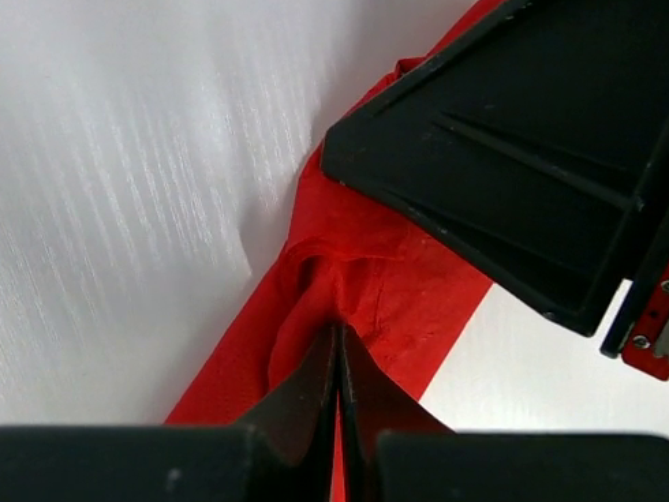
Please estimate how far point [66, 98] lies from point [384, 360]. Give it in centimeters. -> 10.6
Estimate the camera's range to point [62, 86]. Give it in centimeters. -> 12.1
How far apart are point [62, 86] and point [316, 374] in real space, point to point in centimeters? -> 8.5
